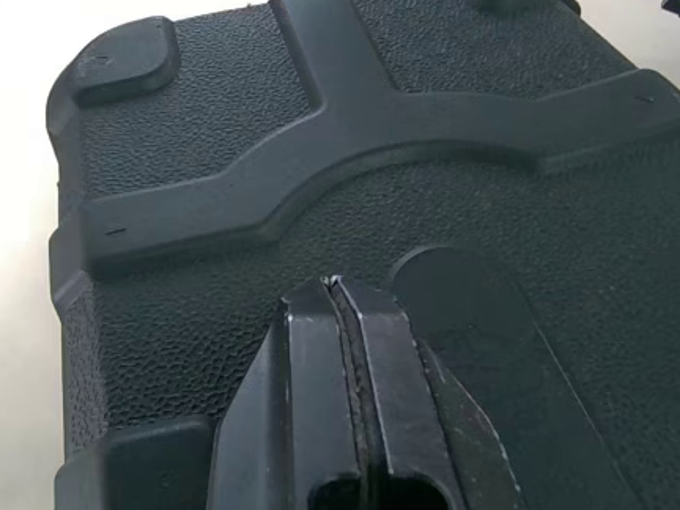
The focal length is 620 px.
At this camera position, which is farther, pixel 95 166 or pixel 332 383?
pixel 95 166

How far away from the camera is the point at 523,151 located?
0.394ft

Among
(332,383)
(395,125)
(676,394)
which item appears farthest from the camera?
(395,125)

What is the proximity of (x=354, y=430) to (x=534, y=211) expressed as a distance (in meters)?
0.067

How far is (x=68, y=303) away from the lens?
0.352 ft

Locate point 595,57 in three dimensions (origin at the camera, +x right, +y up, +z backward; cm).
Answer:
(5.4, 4.2, -13.8)

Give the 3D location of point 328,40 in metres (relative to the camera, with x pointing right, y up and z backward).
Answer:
(-0.003, 0.047, -0.137)

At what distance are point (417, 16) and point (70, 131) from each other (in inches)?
3.22

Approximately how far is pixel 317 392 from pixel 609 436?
0.165 ft

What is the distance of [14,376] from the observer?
0.128 m

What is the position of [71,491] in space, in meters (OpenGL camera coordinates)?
(-0.038, -0.034, -0.084)

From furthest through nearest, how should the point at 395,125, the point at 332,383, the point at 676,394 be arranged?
1. the point at 395,125
2. the point at 676,394
3. the point at 332,383

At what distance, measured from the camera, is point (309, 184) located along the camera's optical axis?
0.115 meters

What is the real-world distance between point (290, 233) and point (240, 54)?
51 mm

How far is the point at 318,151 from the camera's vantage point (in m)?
0.119

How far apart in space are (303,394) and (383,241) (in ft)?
0.163

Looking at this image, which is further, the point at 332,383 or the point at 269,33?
the point at 269,33

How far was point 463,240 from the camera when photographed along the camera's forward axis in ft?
0.365

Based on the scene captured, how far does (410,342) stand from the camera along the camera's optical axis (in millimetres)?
77

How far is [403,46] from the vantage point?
138 millimetres

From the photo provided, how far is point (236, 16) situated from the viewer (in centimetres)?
14.7

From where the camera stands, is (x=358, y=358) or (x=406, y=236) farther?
(x=406, y=236)
